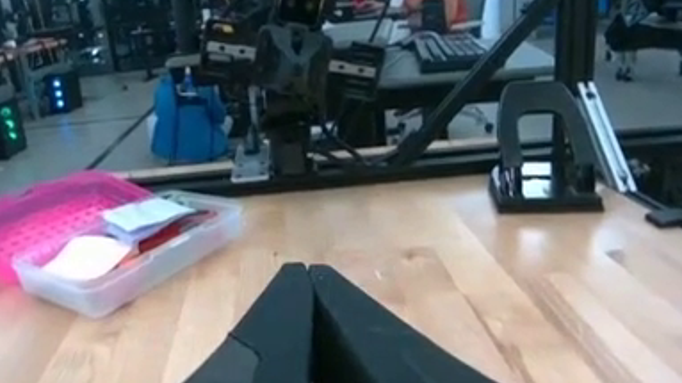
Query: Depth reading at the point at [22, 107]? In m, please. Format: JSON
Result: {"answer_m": 4.711}
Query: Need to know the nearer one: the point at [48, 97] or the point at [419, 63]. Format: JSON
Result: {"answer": "point at [419, 63]"}
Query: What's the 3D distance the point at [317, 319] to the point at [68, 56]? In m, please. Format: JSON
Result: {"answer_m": 5.347}
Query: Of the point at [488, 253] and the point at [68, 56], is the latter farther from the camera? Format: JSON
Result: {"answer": true}
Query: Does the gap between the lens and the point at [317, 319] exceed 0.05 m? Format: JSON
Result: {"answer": true}
